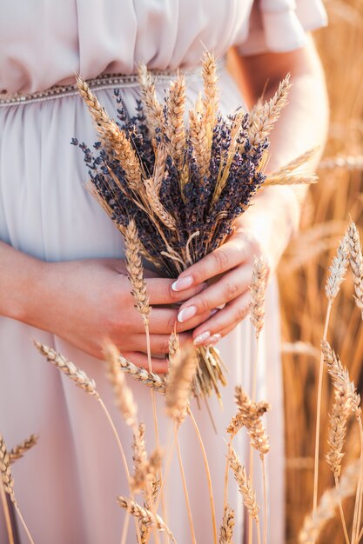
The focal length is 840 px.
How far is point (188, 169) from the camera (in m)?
0.825
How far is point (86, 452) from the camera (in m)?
1.024
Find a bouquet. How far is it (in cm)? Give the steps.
Location: (182, 175)
Opposite edges: (177, 76), (200, 394)
Size in the image = sqrt((200 - 177)**2 + (394 - 76)**2) = 319 px
True size ~ 32.0 cm
Depth = focal length * true size / size in the image = 840 * 32.0 / 319 = 84.3 cm
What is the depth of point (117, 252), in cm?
97.4
